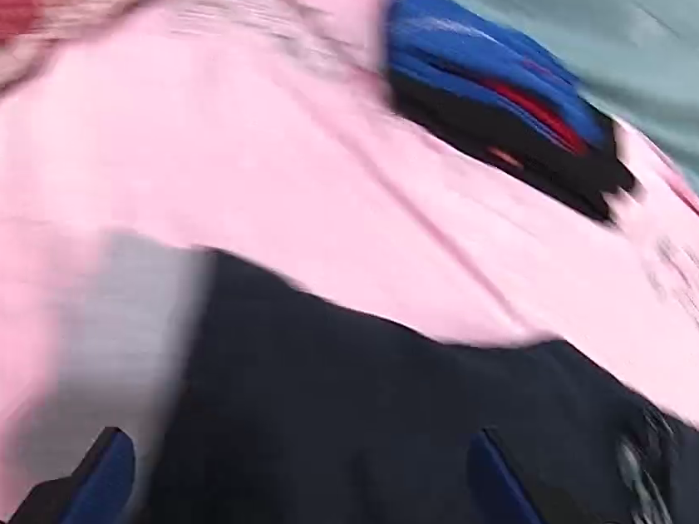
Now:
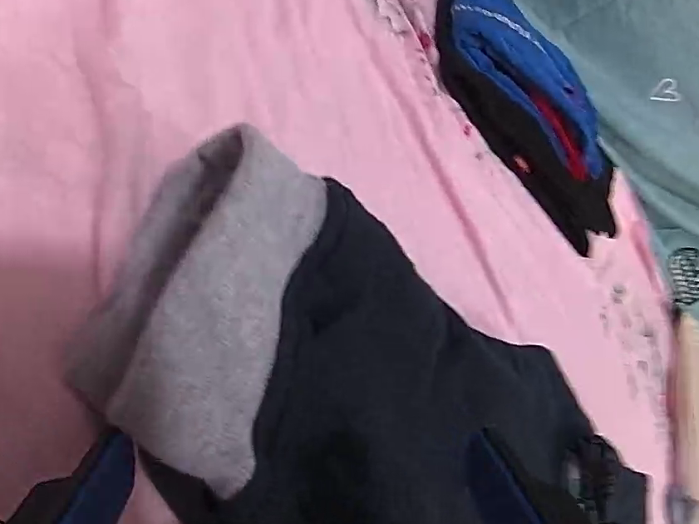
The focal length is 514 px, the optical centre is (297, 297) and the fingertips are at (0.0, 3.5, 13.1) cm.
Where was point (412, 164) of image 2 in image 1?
[369, 202]
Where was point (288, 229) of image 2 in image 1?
[158, 305]
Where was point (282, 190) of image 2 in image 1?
[145, 273]
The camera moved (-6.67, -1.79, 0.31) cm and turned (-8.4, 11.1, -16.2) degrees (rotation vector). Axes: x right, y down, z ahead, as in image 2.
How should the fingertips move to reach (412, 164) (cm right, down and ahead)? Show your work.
In image 1: (369, 202)
Lens distortion: small
Corrected for the turn = (369, 202) rotated by (8.4, -11.1, 16.2) degrees = (306, 135)
Parallax in x = 306 − 412 = -106 px
Pixels from centre = 306 − 297 = 9 px
Depth = (focal length × move right − pixels from centre × move ahead) ÷ parallax = (514 × (-6.67) − 9 × 0.31) ÷ (-106) = (-3428.38 − 2.79) ÷ (-106) = -3431.17 ÷ (-106) = 32.4 cm
Right of the camera ≈ 7.6 cm
Down from the camera ≈ -8.7 cm
From the fingertips = (right, down, depth) − fingertips = (7.6, -8.7, 32.4) − (0.0, 3.5, 13.1) = (7.6, -12.2, 19.3) cm
Between the fingers? no
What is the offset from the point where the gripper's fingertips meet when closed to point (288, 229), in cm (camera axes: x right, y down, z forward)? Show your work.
In image 1: (158, 305)
Lens distortion: small
Corrected for the turn = (158, 305) rotated by (8.4, -11.1, 16.2) degrees = (57, 170)
Parallax in x = 57 − 288 = -231 px
Pixels from centre = 57 − 297 = -240 px
Depth = (focal length × move right − pixels from centre × move ahead) ÷ parallax = (514 × (-6.67) − (-240) × 0.31) ÷ (-231) = (-3428.38 − (-74.4)) ÷ (-231) = -3353.98 ÷ (-231) = 14.5 cm
Right of the camera = (x − centre x) × depth ÷ focal length = (288 − 297) × 14.5 ÷ 514 = -0.3 cm
Down from the camera = (y − centre y) × depth ÷ focal length = (229 − 297) × 14.5 ÷ 514 = -1.9 cm
From the fingertips = (right, down, depth) − fingertips = (-0.3, -1.9, 14.5) − (0.0, 3.5, 13.1) = (-0.3, -5.4, 1.4) cm
Between the fingers? no
